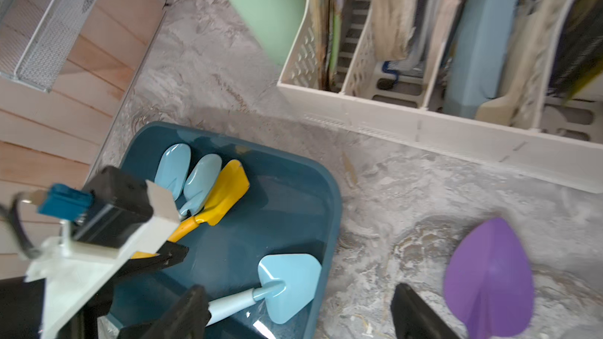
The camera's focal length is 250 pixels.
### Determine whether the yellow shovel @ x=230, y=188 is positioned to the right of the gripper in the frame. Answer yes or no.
no

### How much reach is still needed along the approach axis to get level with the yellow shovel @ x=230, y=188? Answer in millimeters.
231 millimeters

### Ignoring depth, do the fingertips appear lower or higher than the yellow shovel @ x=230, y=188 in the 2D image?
lower

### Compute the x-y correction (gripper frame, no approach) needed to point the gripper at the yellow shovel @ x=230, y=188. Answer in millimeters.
left by 104 millimeters, down by 105 millimeters

